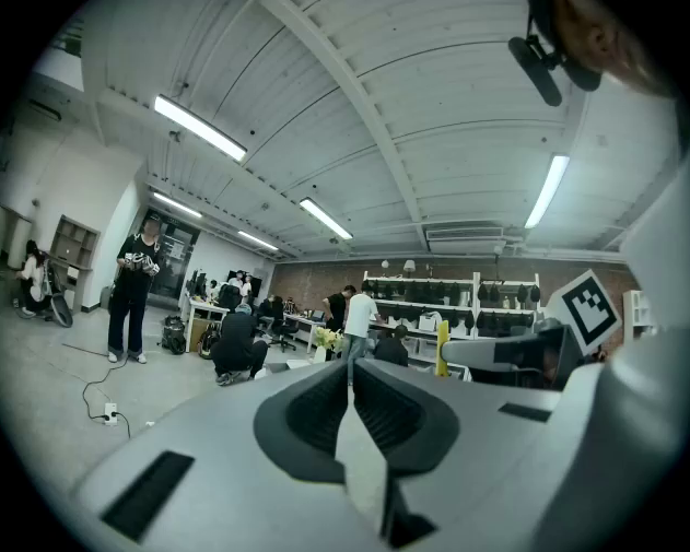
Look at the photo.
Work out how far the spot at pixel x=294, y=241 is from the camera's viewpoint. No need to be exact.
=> About 4.6 m
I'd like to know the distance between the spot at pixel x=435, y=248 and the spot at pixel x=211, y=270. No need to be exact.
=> About 6.0 m
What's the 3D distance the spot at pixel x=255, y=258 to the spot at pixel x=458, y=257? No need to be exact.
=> About 6.0 m
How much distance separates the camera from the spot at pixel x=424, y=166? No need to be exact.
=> About 1.7 m
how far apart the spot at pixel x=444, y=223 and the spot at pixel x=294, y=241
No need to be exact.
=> About 3.8 m
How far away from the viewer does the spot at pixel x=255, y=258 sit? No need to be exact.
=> About 5.4 m
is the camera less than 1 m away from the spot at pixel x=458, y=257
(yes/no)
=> No
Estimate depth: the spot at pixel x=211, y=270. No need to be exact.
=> About 4.2 m
